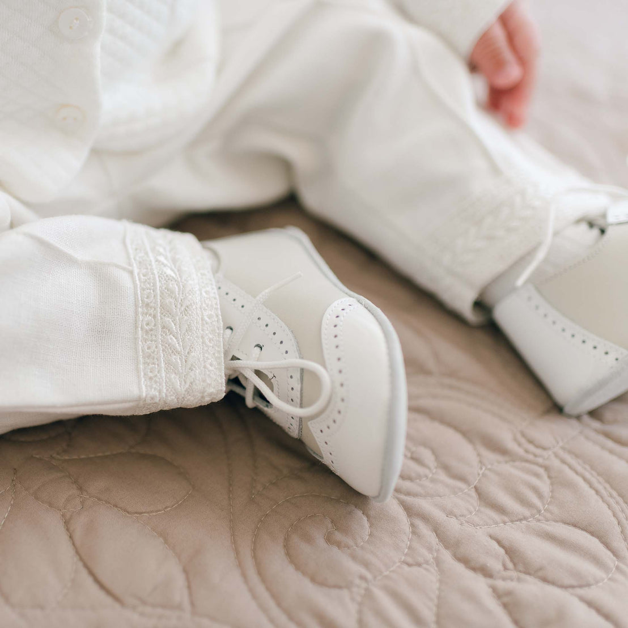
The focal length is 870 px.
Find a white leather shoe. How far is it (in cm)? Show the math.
Pixel: (312, 355)
Edges: (237, 237), (393, 487)
Apparent size = sqrt((393 - 237)**2 + (487 - 237)**2) = 295 px
Real size ~ 10.3 cm
Depth = focal length * real size / apparent size = 870 * 10.3 / 295 = 30.4 cm
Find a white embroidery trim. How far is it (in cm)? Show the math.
Pixel: (175, 321)
Edges: (164, 230), (186, 406)
Apparent size = sqrt((186 - 164)**2 + (406 - 230)**2) = 177 px
Real size ~ 6.2 cm
Depth = focal length * real size / apparent size = 870 * 6.2 / 177 = 30.5 cm
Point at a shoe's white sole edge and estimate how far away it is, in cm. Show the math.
Pixel: (395, 373)
Edges: (296, 226), (394, 488)
Apparent size = sqrt((394 - 296)**2 + (488 - 226)**2) = 280 px
Real size ~ 9.2 cm
Depth = focal length * real size / apparent size = 870 * 9.2 / 280 = 28.6 cm
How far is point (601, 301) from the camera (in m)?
0.330
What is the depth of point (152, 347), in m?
0.300
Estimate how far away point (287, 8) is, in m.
0.378
